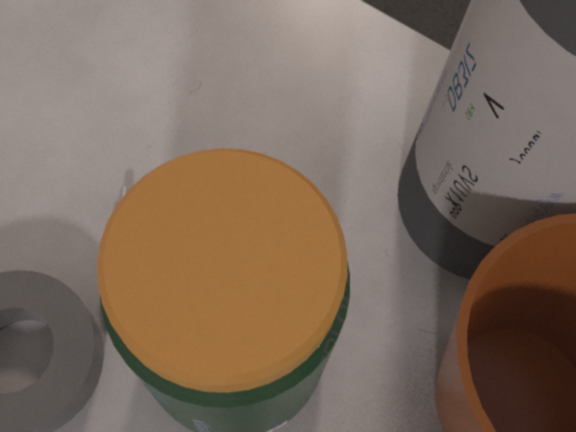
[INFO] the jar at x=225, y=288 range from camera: 7.4 inches
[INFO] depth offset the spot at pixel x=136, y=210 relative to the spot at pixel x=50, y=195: -4.8 inches
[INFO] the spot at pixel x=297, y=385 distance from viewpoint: 8.0 inches
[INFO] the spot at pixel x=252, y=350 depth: 7.2 inches
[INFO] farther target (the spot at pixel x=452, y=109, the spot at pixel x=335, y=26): the spot at pixel x=335, y=26
